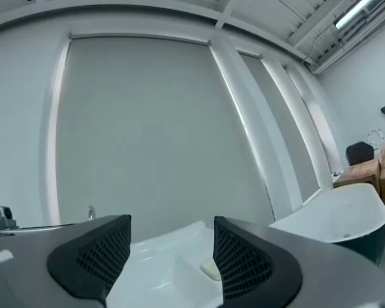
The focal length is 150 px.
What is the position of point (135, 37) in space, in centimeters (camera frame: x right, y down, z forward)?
(-55.1, -119.5, 115.8)

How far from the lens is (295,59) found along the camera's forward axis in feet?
8.20

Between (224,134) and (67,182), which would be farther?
(224,134)

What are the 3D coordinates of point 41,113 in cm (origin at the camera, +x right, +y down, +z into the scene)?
(-81.8, -21.7, 52.8)

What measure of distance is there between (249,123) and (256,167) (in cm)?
41.8

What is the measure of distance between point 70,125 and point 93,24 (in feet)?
3.39

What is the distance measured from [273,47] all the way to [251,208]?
2672 mm

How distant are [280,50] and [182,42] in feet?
6.73

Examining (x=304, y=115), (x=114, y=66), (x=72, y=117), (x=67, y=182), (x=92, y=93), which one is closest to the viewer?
(x=67, y=182)

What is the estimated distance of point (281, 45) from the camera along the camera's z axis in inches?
78.24

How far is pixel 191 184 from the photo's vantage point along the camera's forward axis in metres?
0.97

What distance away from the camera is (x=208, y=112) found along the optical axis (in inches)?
48.01

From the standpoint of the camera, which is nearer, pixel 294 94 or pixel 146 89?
pixel 146 89

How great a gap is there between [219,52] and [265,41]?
1.29 metres

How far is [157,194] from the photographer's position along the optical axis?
85.6cm

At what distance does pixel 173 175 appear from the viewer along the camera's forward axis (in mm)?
935

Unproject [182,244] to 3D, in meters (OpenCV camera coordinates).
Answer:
(-0.041, 0.430, 0.629)

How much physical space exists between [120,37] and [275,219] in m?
2.28

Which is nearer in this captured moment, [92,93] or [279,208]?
[92,93]

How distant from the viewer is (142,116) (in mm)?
954

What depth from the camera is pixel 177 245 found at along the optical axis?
62.6 cm

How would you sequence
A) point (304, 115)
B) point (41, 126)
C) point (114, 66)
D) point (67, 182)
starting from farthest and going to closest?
point (304, 115) > point (114, 66) > point (67, 182) > point (41, 126)

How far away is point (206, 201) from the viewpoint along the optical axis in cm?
98.0
